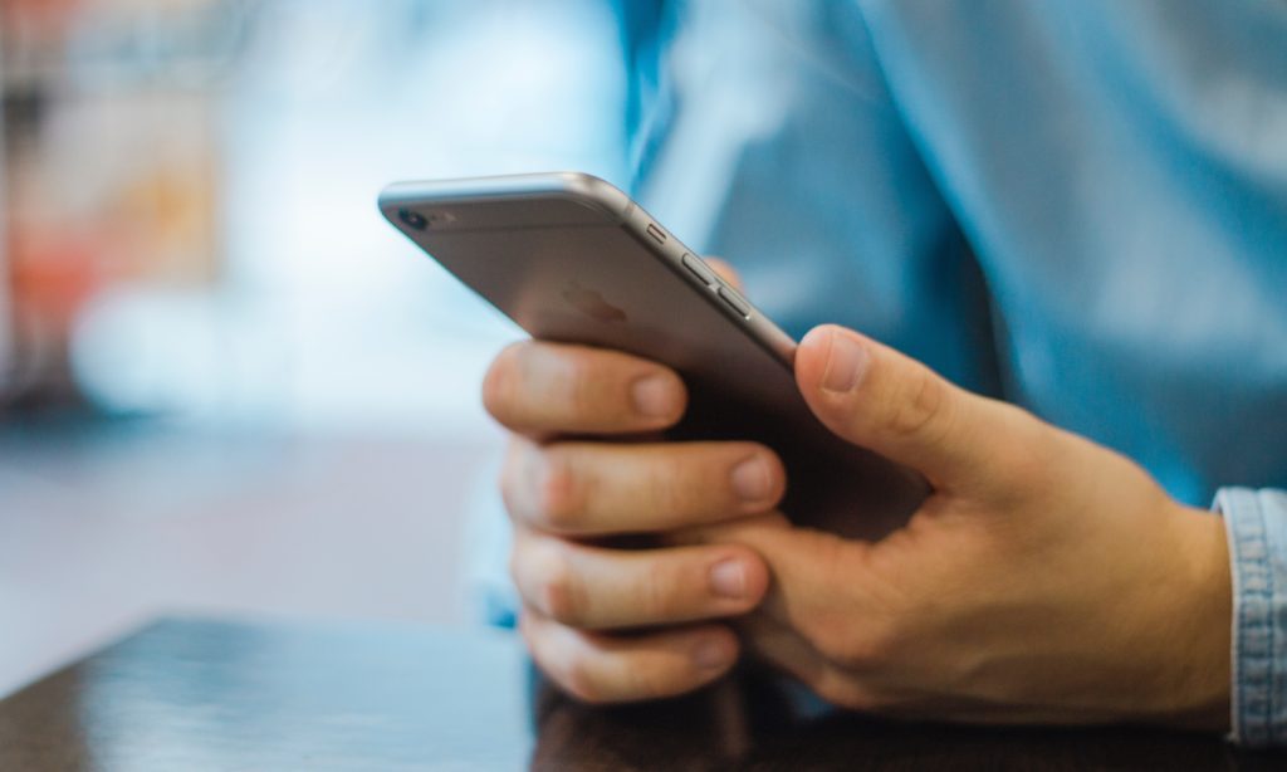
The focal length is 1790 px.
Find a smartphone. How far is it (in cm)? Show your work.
Pixel: (650, 316)
Edges: (395, 184), (913, 508)
Size in pixels = √((913 − 395)² + (508 − 184)²) = 611 px
Actual size ≈ 12.3 cm
Depth = focal length × actual size / size in pixels = 1790 × 12.3 / 611 = 36.0 cm
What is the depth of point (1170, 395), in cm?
43.7
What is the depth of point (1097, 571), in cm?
37.6
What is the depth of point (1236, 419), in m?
0.43
